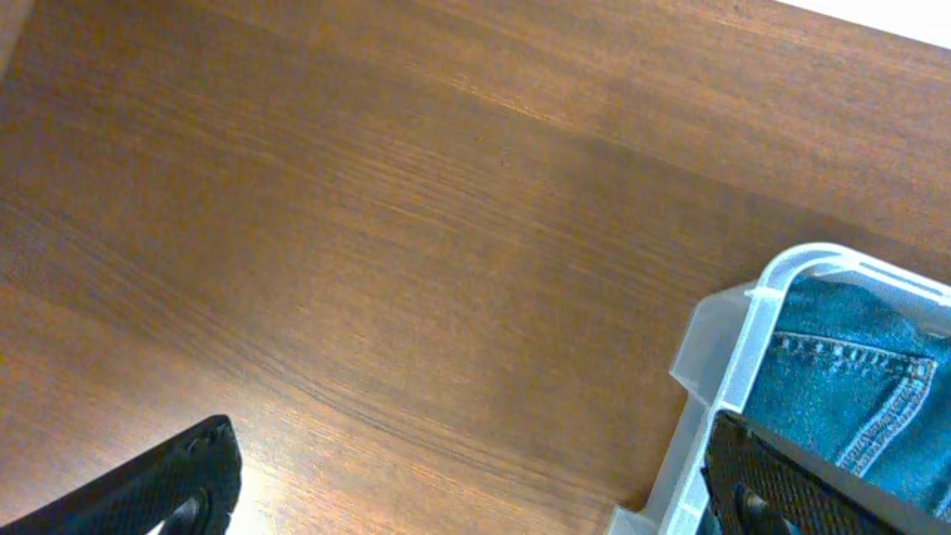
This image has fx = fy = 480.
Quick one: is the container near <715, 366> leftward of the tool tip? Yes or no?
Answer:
No.
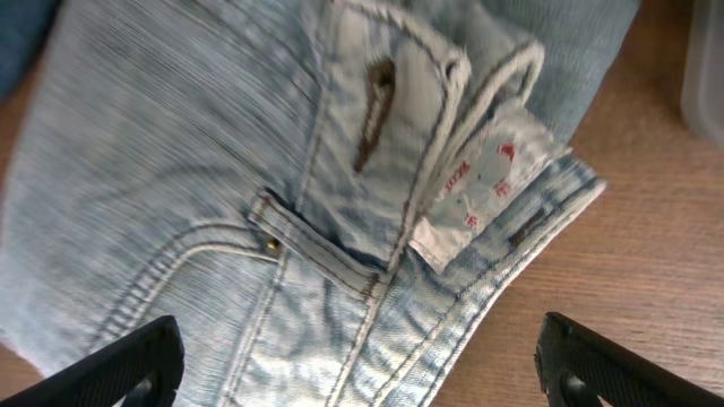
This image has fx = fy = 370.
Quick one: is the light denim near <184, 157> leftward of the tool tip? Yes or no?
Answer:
Yes.
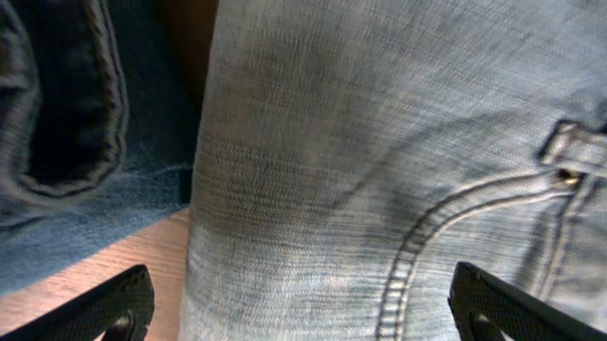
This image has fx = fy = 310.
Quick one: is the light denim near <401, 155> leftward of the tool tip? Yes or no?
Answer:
No.
